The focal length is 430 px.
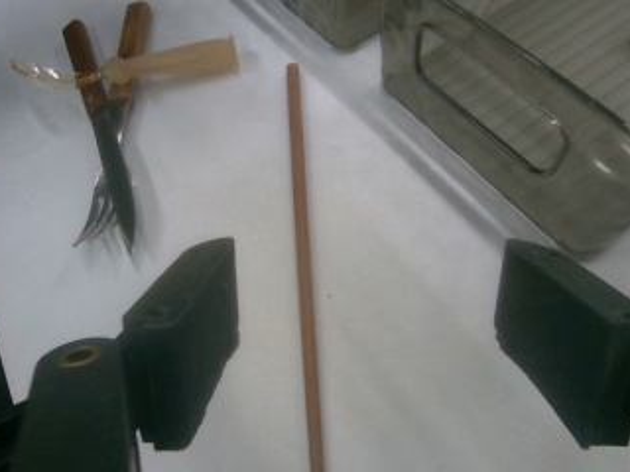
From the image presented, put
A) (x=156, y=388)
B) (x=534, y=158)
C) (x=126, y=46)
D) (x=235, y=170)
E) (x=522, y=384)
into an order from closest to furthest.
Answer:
(x=156, y=388), (x=522, y=384), (x=534, y=158), (x=235, y=170), (x=126, y=46)

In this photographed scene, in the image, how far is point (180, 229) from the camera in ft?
0.75

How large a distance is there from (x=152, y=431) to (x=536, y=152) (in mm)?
216

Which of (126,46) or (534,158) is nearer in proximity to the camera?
(534,158)

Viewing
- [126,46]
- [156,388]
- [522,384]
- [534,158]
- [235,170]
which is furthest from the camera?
[126,46]

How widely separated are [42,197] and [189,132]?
0.09 m

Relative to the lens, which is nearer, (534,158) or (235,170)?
(534,158)

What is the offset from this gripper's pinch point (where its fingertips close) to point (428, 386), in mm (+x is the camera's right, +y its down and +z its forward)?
(35, 56, 63)

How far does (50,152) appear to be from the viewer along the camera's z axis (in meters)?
0.27

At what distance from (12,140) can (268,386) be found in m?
0.23

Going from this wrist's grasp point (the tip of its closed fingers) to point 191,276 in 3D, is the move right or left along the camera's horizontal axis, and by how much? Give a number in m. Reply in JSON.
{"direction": "left", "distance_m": 0.036}

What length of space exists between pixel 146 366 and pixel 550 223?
0.18 metres

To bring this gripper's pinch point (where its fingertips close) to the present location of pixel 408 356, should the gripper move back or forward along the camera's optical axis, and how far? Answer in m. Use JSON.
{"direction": "forward", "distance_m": 0.070}

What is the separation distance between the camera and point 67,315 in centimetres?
21.4

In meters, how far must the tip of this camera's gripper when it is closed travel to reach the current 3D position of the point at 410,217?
0.11

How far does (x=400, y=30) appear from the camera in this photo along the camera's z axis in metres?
0.20

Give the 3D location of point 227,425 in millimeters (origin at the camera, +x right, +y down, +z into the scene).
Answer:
(-36, 79, 180)

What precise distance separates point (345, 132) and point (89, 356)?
0.20 metres

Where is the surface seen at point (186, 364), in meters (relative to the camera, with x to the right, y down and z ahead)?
(-0.021, 0.021, 0.070)

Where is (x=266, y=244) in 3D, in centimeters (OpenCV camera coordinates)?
(-2.4, 0.4, 21.6)

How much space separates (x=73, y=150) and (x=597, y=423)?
0.29 m

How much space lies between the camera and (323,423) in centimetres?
17.5

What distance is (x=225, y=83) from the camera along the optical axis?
0.27 metres

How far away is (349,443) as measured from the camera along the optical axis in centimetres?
17.0

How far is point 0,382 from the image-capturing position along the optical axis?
251 mm

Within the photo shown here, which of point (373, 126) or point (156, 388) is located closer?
point (156, 388)

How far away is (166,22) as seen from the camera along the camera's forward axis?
1.013 ft
